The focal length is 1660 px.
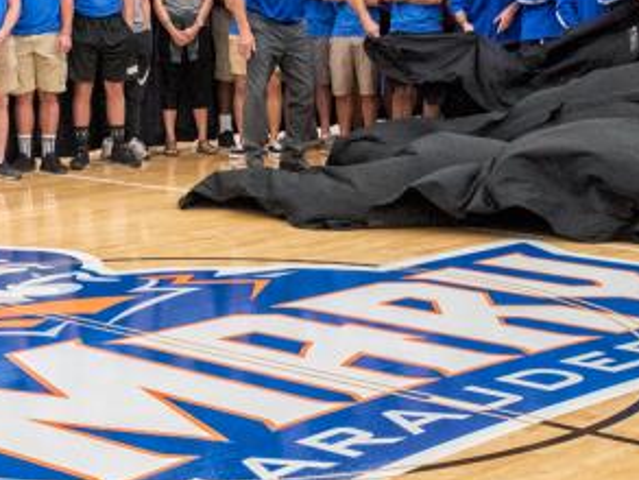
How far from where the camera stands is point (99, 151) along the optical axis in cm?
1211

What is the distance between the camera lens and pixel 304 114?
442 inches

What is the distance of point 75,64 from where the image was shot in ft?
37.2

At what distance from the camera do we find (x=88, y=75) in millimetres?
11400

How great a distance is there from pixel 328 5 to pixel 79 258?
13.9 feet

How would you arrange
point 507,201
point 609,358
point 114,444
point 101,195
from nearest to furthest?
point 114,444
point 609,358
point 507,201
point 101,195

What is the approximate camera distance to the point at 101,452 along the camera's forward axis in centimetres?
486

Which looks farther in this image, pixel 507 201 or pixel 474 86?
pixel 474 86

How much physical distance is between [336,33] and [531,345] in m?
5.87

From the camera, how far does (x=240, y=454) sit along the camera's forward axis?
190 inches

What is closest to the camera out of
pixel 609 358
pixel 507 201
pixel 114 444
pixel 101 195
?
pixel 114 444

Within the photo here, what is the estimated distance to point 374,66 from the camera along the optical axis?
38.4 ft

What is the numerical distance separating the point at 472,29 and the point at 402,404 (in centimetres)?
638

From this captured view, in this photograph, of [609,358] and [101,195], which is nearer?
[609,358]

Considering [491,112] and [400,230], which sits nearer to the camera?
[400,230]

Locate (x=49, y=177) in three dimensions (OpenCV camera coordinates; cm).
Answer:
(-177, -41, 1092)

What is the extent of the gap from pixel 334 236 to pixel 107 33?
11.3 feet

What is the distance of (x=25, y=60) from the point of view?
10.9 metres

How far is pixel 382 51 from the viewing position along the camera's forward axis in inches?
441

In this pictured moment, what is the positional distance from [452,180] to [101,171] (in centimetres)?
340

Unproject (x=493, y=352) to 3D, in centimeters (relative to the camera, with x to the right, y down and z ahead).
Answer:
(64, 41, 602)

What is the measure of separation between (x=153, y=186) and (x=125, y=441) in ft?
18.4

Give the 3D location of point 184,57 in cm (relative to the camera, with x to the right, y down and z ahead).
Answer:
(-98, -133, 1211)
